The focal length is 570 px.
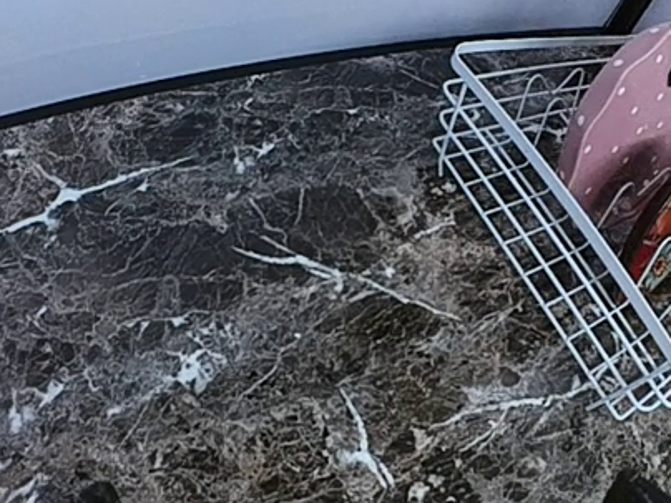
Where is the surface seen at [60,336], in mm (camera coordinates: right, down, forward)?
(-176, 56, 335)

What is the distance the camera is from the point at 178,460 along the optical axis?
31.4 centimetres

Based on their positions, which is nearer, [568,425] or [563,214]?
[568,425]

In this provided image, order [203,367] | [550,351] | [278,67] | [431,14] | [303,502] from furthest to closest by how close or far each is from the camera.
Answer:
[431,14]
[278,67]
[550,351]
[203,367]
[303,502]

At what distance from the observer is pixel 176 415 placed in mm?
328

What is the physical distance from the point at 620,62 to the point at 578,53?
36.5 cm

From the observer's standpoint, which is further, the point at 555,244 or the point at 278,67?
the point at 278,67

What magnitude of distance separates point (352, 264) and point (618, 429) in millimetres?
242

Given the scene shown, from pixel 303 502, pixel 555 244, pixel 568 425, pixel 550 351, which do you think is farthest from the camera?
pixel 555 244

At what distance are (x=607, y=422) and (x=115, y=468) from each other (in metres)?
0.344

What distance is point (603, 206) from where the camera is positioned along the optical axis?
0.415m

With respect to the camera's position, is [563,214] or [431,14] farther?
[431,14]

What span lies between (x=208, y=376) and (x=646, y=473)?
1.084ft

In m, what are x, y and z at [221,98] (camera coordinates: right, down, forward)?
(-0.099, -0.131, 0.474)

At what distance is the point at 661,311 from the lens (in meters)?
0.453

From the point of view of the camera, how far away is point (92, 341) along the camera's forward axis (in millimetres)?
338

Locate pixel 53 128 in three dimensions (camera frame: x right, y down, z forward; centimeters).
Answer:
(-22.9, -9.6, 41.6)

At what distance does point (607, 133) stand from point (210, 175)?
0.971 feet

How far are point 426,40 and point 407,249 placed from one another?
302 mm

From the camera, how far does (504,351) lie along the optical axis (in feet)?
1.324

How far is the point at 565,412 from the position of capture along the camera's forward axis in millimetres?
386

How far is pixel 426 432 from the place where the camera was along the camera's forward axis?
0.358 m

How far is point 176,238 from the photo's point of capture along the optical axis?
39.3 cm
